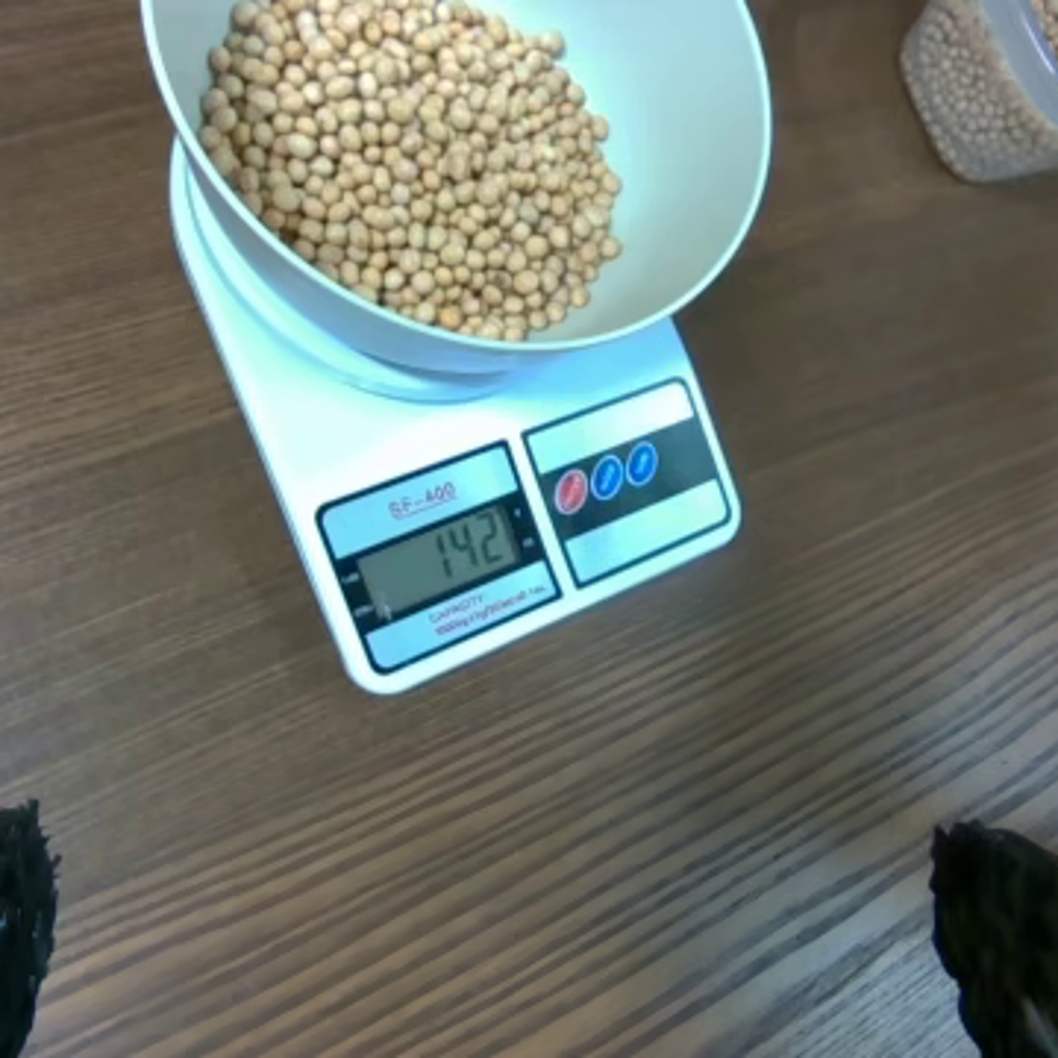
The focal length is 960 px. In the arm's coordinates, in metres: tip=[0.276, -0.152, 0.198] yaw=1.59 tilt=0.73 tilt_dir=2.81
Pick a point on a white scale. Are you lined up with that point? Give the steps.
White scale: pixel (492, 498)
Where the gripper would land, going straight down: (305, 781)
Error right in the image ≈ 0.053 m
Error up in the image ≈ 0.089 m
Image right, in the arm's axes = (cos(yaw), sin(yaw)) = (cos(1.59), sin(1.59)) = (-0.019, 1.000)
Image up, in the arm's axes = (-sin(yaw), cos(yaw)) = (-1.000, -0.019)
Move = error right · image right + error up · image up = 0.053 · (-0.019, 1.000) + 0.089 · (-1.000, -0.019) = (-0.090, 0.051) m
Target = tip + move = (0.276, -0.152) + (-0.090, 0.051) = (0.186, -0.101) m
Distance to move = √((-0.090)² + 0.051²) = 0.103 m
Lined up (within 0.02 m)? 0.103 ≥ 0.02, so no
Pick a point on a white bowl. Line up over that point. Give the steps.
White bowl: pixel (668, 69)
Where the gripper would land, going straight down: (305, 781)
Error right in the image ≈ 0.092 m
Error up in the image ≈ 0.217 m
Image right, in the arm's axes = (cos(yaw), sin(yaw)) = (cos(1.59), sin(1.59)) = (-0.019, 1.000)
Image up, in the arm's axes = (-sin(yaw), cos(yaw)) = (-1.000, -0.019)
Move = error right · image right + error up · image up = 0.092 · (-0.019, 1.000) + 0.217 · (-1.000, -0.019) = (-0.219, 0.088) m
Target = tip + move = (0.276, -0.152) + (-0.219, 0.088) = (0.057, -0.064) m
Distance to move = √((-0.219)² + 0.088²) = 0.236 m
Lined up before moving (within 0.02 m)? 0.236 ≥ 0.02, so no
